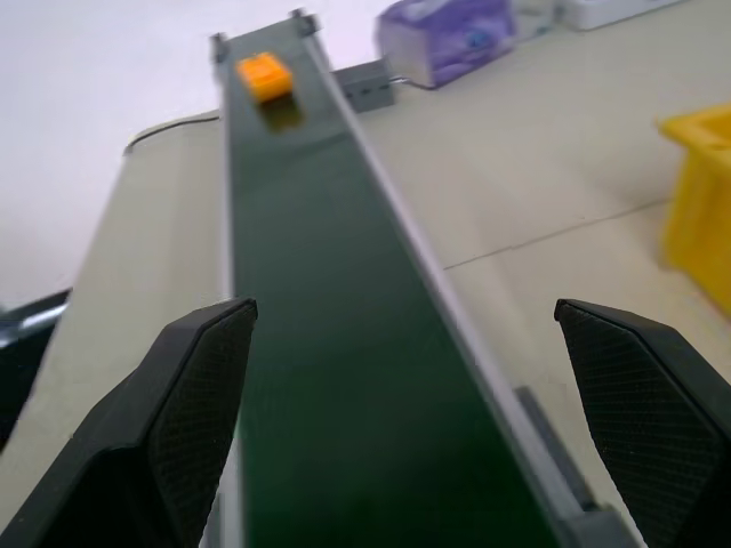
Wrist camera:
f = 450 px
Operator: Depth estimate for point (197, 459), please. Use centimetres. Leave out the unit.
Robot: 7.0
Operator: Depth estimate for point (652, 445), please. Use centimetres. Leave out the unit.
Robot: 7.0
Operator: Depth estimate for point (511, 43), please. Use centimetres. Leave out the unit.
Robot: 48.5
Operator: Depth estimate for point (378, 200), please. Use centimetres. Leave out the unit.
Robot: 20.8
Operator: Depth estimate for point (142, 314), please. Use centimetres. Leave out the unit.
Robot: 32.3
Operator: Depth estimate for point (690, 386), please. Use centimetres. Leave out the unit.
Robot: 6.4
